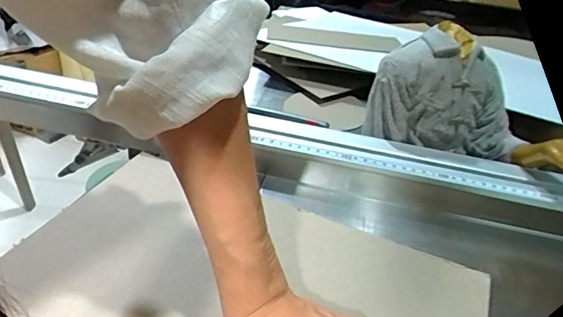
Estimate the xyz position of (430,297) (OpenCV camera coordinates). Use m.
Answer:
(0.124, 0.116, 0.390)

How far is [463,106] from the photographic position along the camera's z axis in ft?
1.802

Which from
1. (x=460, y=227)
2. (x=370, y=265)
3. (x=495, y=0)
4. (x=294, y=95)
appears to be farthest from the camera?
(x=495, y=0)

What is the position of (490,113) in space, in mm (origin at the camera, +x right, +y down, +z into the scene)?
(263, -56, 585)

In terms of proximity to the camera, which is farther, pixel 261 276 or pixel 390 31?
pixel 390 31

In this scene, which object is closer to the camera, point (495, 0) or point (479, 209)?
point (479, 209)

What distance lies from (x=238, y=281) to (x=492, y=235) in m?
0.323

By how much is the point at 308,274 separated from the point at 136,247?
0.148 m

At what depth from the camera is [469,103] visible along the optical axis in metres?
0.551

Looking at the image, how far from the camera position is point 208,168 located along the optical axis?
27.9cm

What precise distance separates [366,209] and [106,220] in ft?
0.849

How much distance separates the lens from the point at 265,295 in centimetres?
30.9

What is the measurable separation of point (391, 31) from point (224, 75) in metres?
0.835

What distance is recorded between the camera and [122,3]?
0.249 m

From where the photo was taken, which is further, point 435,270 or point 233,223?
point 435,270

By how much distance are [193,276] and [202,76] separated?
19.1cm

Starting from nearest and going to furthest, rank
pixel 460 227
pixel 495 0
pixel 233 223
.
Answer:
pixel 233 223 → pixel 460 227 → pixel 495 0

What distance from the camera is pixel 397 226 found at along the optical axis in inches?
18.69

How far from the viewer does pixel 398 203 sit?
50.1 cm

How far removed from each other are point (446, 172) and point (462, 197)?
0.100 feet

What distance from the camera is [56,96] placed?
512 millimetres

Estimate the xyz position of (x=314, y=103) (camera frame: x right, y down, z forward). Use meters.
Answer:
(0.048, -0.081, 0.688)

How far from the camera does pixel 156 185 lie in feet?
1.526
